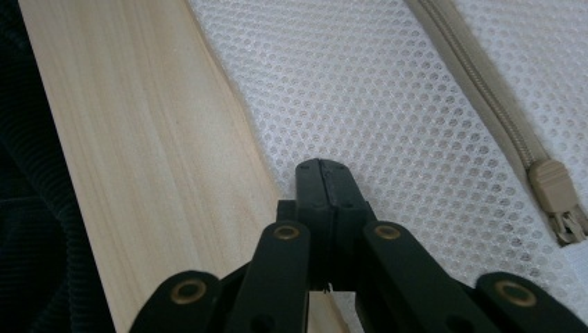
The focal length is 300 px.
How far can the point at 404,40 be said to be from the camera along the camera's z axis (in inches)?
4.49

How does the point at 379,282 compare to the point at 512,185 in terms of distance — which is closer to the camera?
the point at 379,282

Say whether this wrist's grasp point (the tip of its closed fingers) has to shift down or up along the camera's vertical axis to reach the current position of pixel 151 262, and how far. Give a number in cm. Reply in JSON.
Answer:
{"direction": "down", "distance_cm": 3.2}

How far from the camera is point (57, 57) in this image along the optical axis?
137mm

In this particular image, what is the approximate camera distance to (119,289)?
12.1 cm

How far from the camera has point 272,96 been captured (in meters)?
0.12

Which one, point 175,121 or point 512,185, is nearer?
point 512,185

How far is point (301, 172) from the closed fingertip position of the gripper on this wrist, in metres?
0.03

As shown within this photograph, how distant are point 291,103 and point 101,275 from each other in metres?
0.10

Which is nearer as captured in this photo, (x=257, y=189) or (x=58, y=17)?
(x=257, y=189)

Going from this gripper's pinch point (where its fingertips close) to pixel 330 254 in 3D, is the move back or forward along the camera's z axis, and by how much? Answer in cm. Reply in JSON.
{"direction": "back", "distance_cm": 4.5}

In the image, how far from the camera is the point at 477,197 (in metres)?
0.10

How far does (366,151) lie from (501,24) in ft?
0.22

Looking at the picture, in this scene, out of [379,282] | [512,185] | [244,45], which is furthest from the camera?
[244,45]

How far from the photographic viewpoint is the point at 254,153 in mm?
120

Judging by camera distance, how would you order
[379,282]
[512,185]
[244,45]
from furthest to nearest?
[244,45] → [512,185] → [379,282]

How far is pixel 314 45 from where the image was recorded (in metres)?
0.12

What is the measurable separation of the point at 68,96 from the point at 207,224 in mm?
87

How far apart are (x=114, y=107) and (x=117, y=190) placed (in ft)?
0.12

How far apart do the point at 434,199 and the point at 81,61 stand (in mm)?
160

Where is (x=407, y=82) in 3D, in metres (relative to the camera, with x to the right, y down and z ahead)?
(0.043, -0.031, 0.113)

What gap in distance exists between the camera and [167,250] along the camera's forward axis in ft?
0.39

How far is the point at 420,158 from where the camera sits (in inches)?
4.31

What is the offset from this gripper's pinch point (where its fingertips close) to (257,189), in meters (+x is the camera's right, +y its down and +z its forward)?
(-0.023, 0.002, 0.006)

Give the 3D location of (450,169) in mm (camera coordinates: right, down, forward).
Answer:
(56, 1, 107)

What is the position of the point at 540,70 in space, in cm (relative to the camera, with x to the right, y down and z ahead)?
(8.8, -3.4, 10.6)
